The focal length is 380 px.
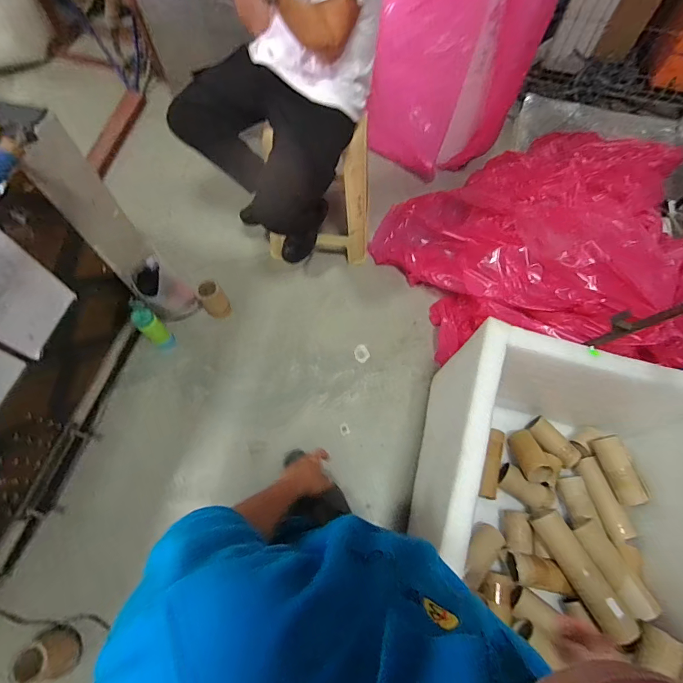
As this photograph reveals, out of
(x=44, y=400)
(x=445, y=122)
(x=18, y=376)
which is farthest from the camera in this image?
(x=445, y=122)

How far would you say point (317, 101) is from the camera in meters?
1.062

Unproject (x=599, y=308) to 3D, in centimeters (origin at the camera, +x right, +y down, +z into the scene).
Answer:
(86.3, -11.2, 126.0)

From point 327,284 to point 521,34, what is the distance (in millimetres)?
1196

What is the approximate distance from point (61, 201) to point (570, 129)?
2.374 meters

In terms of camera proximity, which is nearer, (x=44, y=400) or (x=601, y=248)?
(x=44, y=400)

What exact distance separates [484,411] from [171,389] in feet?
3.675

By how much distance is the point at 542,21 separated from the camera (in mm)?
1415

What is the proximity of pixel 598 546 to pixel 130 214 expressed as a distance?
87.03 inches

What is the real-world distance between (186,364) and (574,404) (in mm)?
1347

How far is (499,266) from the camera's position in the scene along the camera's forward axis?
1.404 meters

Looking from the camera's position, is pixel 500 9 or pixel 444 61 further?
pixel 444 61

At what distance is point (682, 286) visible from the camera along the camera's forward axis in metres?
1.267

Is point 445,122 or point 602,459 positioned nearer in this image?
point 602,459

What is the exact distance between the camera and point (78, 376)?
119.3 cm

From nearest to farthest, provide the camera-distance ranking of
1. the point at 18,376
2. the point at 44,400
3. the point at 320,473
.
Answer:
the point at 320,473
the point at 18,376
the point at 44,400

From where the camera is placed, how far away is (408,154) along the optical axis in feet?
5.899

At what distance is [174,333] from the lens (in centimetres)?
145.5

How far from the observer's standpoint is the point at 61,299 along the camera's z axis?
1046 mm

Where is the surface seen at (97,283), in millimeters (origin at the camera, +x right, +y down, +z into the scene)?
(-759, -179, 1171)

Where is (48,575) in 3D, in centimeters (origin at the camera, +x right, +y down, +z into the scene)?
(-92.5, 74.0, 118.8)

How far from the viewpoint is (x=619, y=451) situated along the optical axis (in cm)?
113.3

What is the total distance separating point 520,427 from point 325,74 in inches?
49.46
